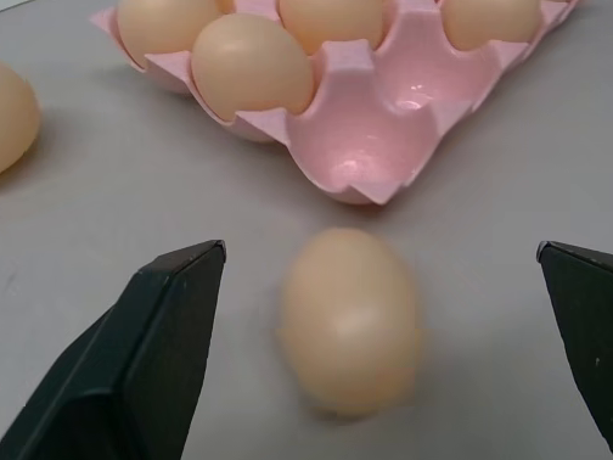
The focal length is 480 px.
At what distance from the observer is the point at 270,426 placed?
11.9 centimetres

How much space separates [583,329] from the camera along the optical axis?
8.3cm

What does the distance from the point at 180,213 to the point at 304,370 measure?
0.08 metres

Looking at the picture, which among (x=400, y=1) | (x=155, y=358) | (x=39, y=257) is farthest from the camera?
(x=400, y=1)

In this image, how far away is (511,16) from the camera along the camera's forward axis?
177 millimetres

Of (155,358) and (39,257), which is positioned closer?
(155,358)

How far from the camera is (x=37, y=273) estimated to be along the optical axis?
5.91 inches

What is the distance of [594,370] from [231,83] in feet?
0.42

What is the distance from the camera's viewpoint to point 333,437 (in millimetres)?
118

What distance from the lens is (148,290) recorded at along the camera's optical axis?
7.4 cm

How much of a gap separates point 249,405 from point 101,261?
0.07 metres

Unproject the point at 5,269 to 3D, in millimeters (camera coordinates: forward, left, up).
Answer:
(150, 92, -12)

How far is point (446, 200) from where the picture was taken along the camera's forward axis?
174mm

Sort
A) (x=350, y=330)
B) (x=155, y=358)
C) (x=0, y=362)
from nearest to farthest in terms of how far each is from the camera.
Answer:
(x=155, y=358) < (x=350, y=330) < (x=0, y=362)

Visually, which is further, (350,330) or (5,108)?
(5,108)

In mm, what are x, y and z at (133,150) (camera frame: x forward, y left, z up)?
(184, 65, 30)

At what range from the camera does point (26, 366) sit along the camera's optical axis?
0.433 ft

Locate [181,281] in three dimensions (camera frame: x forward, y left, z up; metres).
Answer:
(0.078, 0.020, -0.008)

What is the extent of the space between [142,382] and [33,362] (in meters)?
0.09

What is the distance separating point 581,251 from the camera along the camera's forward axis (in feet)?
0.29

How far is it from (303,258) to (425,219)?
0.06 meters

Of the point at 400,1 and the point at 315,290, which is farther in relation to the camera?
the point at 400,1
